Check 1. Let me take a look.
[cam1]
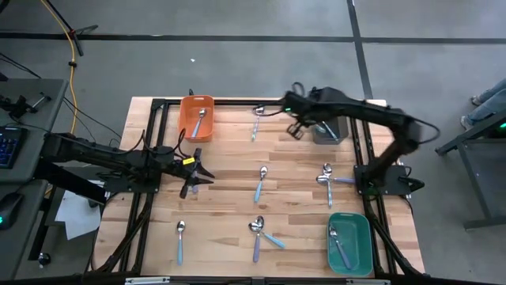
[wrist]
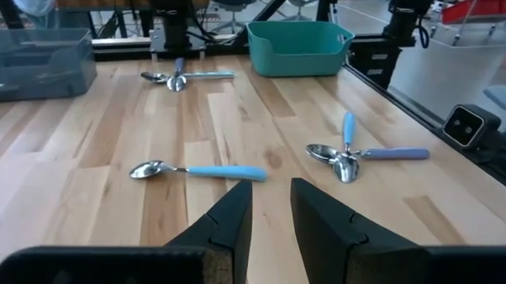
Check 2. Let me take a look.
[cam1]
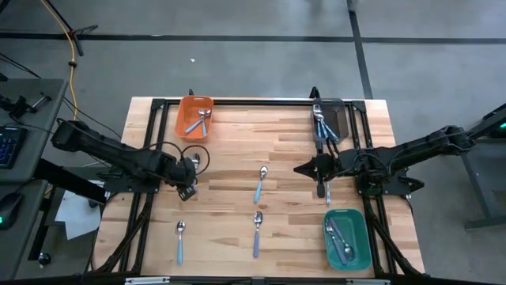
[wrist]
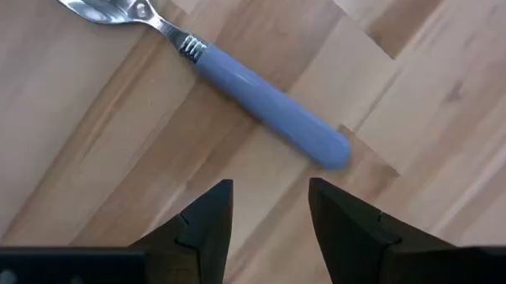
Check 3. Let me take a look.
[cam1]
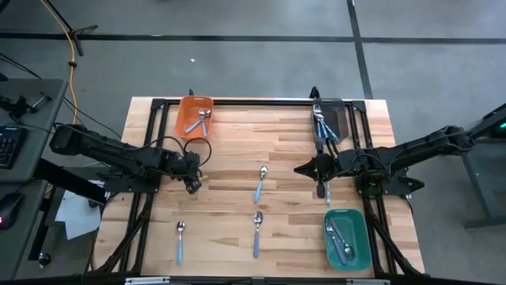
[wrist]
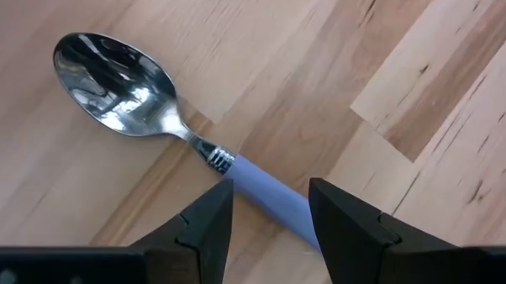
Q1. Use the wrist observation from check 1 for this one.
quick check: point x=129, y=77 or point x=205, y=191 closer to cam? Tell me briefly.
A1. Should be point x=205, y=191.

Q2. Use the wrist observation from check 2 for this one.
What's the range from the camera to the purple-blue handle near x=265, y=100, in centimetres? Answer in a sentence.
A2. The depth is 12.5 cm.

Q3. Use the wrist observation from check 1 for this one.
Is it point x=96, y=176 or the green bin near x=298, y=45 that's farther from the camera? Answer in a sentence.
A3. The green bin near x=298, y=45 is more distant.

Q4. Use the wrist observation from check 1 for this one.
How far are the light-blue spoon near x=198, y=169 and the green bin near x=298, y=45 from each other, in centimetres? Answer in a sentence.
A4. It comes to 45.1 cm.

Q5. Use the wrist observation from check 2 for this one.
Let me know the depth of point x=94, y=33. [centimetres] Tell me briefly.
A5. 11.6 cm or so.

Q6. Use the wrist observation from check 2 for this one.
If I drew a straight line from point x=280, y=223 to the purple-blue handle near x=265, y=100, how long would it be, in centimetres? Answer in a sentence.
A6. It's about 6.4 cm.

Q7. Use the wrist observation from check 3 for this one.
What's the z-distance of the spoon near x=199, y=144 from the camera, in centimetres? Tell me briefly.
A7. 12.2 cm, roughly.

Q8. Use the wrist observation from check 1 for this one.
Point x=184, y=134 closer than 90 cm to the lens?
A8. yes

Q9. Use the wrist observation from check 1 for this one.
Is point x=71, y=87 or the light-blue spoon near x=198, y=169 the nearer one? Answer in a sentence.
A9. The closer one is the light-blue spoon near x=198, y=169.

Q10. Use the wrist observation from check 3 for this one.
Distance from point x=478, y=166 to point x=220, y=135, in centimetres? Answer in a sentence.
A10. It comes to 13.5 cm.

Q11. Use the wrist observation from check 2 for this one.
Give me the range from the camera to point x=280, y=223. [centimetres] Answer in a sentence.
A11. I'd estimate 14.1 cm.

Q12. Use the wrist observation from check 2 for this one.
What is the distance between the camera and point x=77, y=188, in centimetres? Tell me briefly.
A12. 12.6 cm.

